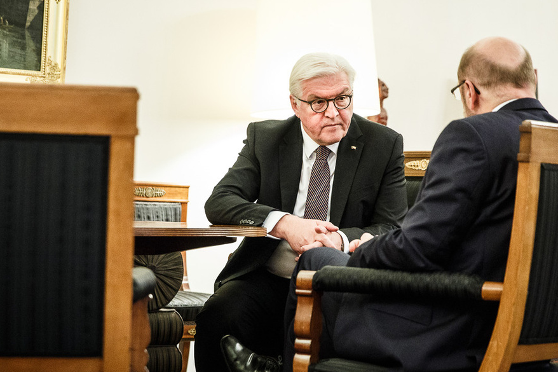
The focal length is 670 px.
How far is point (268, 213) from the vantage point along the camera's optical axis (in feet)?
8.45

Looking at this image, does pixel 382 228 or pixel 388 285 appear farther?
pixel 382 228

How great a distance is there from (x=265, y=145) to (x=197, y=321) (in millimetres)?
800

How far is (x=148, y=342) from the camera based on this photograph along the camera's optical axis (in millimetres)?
1482

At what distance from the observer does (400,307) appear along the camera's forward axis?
1.79 meters

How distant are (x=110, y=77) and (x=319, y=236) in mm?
2521

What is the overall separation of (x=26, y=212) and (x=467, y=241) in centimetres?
110

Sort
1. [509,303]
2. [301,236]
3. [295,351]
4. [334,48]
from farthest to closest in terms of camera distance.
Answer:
[334,48] → [301,236] → [295,351] → [509,303]

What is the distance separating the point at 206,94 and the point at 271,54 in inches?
35.9

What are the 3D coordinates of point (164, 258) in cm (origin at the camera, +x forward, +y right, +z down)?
(339, -57, 36)

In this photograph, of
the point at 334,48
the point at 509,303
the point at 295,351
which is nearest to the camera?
the point at 509,303

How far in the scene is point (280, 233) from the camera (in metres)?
2.56

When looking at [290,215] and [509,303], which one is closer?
[509,303]

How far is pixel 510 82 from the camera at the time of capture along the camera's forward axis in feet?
6.42

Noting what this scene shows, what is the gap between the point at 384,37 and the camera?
501 cm

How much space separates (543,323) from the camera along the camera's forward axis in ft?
5.40

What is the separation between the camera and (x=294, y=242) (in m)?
2.52

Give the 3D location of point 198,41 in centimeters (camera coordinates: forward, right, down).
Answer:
(462, -55, -99)

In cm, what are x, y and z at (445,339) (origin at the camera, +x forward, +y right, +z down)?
(171, 42, 39)

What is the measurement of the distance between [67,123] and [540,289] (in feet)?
3.79

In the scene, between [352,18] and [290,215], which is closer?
[290,215]

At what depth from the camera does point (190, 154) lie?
4594mm

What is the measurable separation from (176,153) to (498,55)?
293cm
